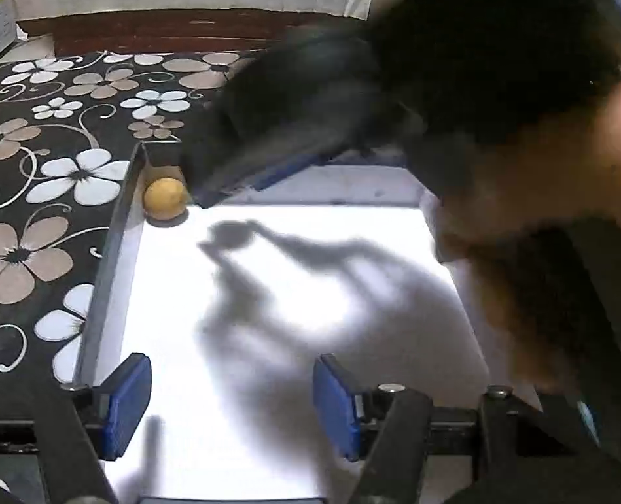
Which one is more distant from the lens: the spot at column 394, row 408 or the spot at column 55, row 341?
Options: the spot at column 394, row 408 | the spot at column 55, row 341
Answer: the spot at column 55, row 341
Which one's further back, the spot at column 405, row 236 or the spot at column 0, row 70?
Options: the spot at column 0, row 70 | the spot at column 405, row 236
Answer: the spot at column 0, row 70
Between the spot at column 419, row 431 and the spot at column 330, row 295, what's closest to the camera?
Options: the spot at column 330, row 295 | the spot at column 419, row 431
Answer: the spot at column 419, row 431
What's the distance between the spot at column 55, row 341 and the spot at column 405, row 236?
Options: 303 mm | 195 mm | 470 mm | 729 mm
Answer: 195 mm
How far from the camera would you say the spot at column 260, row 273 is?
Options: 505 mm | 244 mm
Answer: 244 mm
